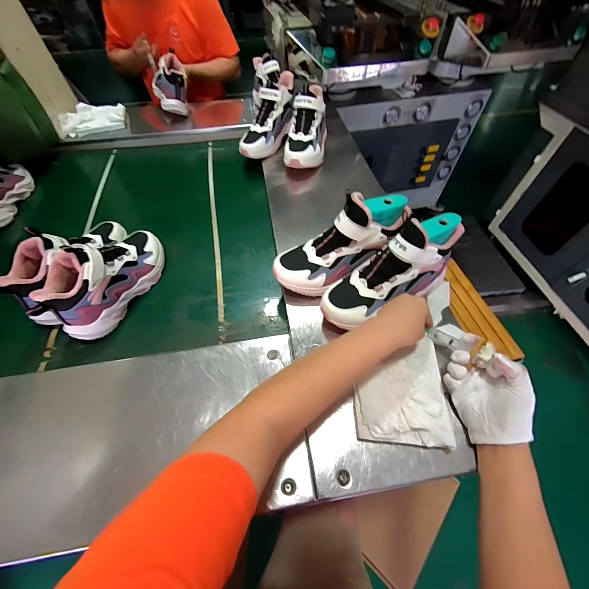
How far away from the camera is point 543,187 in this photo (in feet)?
4.089

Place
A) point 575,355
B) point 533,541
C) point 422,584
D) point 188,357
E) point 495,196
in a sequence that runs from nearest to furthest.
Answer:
1. point 533,541
2. point 188,357
3. point 422,584
4. point 575,355
5. point 495,196

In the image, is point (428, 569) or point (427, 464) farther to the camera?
point (428, 569)

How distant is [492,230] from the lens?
1.550 m

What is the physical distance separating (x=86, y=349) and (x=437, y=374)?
609mm

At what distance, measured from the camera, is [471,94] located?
1.200 m

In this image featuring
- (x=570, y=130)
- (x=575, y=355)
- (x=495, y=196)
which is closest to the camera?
(x=570, y=130)

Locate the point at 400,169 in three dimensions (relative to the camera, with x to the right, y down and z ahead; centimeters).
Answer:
(58.2, -68.7, 148.6)

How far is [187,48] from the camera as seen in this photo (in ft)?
3.394

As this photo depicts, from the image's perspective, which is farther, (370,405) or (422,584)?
(422,584)

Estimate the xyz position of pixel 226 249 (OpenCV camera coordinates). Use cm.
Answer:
(-16.0, -10.5, 63.2)

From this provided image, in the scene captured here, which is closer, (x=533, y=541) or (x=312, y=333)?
(x=533, y=541)

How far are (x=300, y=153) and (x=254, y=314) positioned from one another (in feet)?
1.468

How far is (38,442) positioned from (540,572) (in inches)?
32.63

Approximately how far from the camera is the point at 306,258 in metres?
0.490

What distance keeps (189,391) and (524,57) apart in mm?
1585

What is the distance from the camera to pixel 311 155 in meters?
0.715

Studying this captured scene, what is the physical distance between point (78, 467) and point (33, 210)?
2.238 ft

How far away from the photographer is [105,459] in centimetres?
70.6

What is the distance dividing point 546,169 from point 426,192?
0.528 m

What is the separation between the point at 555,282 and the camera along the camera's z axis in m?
1.255

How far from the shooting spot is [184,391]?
16.56 inches

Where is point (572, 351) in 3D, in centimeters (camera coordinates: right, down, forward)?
(129.0, 26.4, 125.0)
